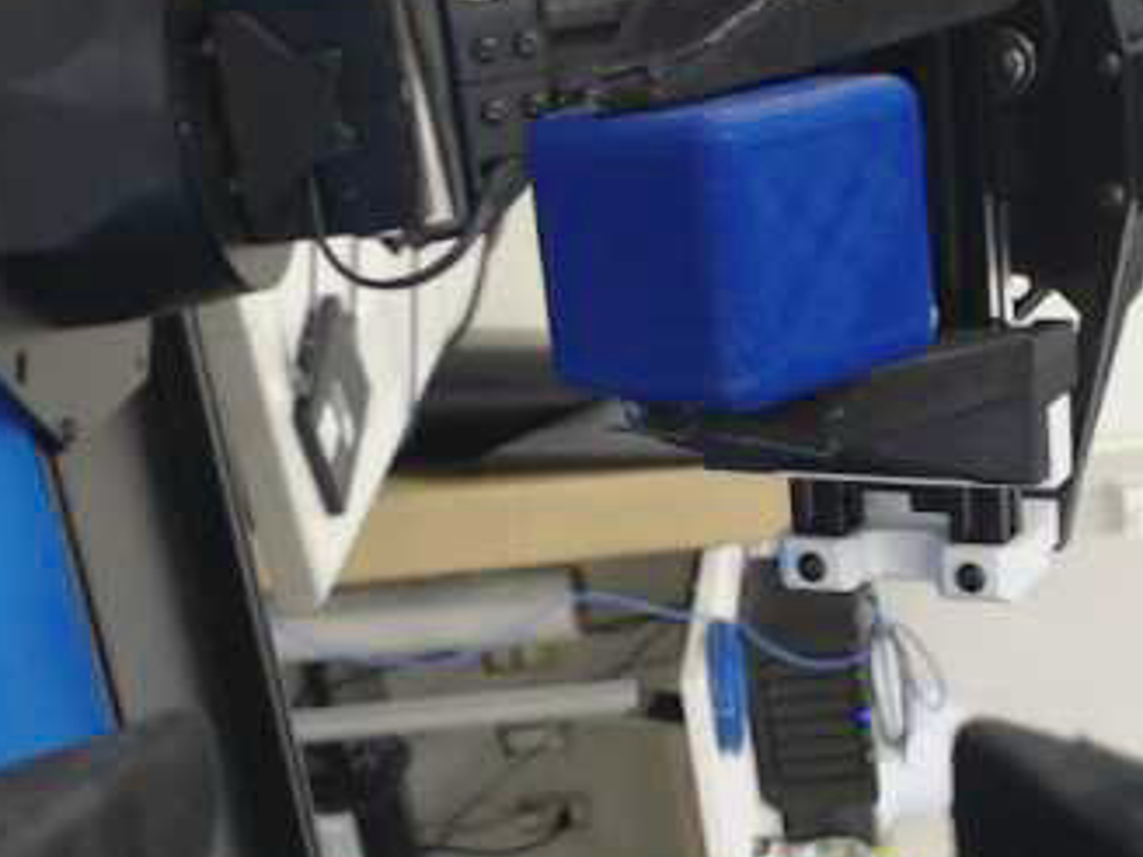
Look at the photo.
Could you tell me whether the blue block seen at (737, 256) would fit into a gap 12 centimetres wide?

yes

